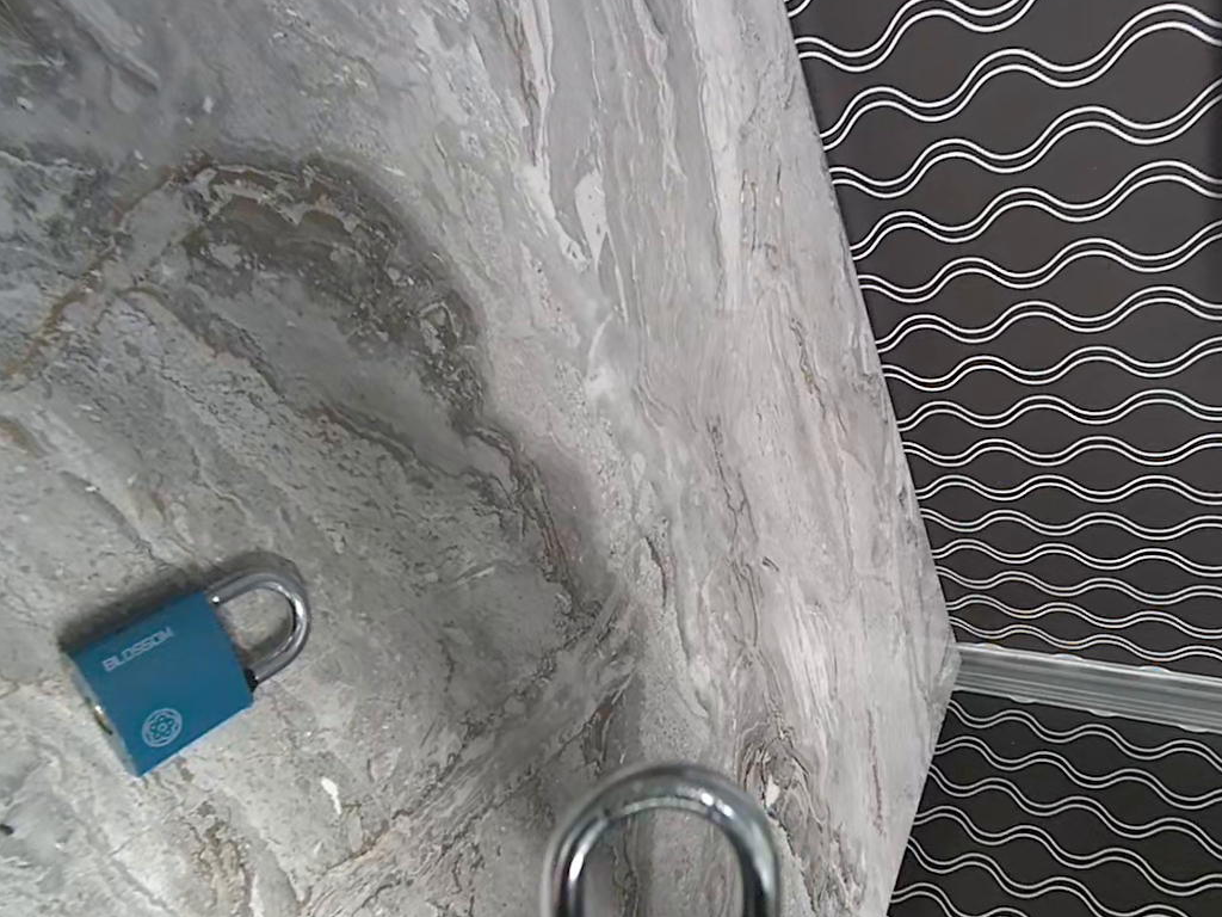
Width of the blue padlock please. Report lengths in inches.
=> Roughly 1.4 inches.
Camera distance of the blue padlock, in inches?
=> Roughly 8.5 inches.
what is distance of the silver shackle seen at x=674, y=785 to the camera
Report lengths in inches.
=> Roughly 3.6 inches.
